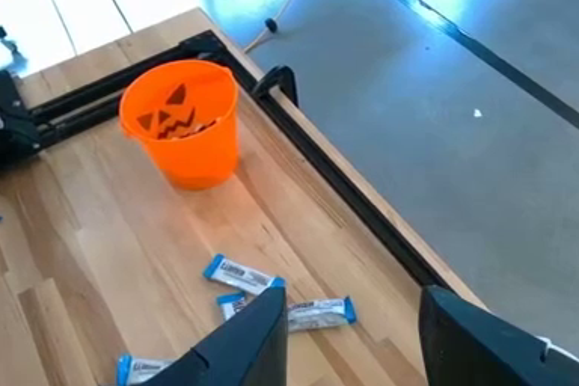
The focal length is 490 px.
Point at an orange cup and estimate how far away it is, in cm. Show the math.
Pixel: (178, 101)
Edge pixels: (178, 61), (178, 186)
Size in pixels = 186 - 61 = 125 px
Actual size ~ 16.8 cm
Depth = focal length * actual size / size in pixels = 490 * 16.8 / 125 = 65.9 cm
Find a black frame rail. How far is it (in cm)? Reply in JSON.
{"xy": [79, 110], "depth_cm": 76.8}
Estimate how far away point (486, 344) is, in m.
0.075
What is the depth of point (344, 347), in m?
0.541
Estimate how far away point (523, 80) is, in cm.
203.2
